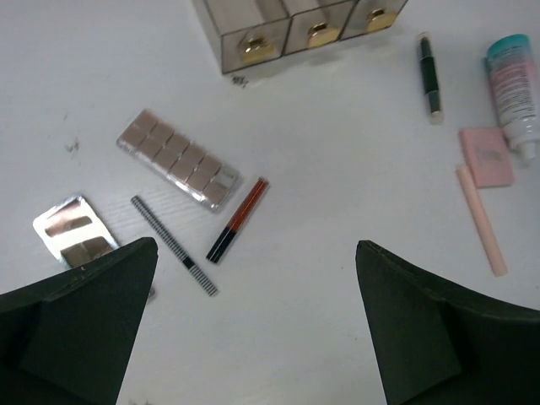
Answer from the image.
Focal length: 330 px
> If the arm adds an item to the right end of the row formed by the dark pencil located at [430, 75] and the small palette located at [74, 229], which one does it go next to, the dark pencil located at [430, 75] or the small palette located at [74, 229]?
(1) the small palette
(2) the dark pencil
2
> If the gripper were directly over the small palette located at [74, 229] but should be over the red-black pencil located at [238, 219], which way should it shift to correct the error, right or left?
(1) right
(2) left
1
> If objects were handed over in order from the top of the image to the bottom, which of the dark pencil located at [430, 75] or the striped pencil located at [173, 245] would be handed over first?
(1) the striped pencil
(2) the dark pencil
2
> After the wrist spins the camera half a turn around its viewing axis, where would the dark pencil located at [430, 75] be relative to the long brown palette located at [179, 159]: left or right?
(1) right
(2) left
2
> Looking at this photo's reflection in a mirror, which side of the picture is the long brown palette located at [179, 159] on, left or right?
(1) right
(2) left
1
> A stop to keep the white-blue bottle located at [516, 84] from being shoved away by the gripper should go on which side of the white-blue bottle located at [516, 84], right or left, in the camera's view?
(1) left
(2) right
2
